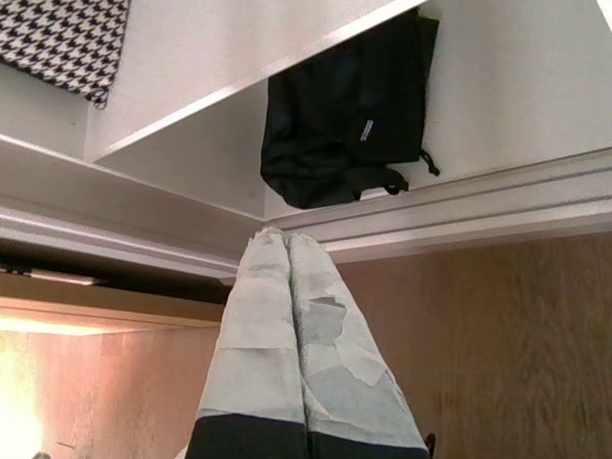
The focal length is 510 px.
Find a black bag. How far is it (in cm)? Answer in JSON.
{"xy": [348, 99], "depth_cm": 98.9}
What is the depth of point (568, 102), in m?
0.760
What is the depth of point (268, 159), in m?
1.048
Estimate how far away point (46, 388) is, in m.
2.054
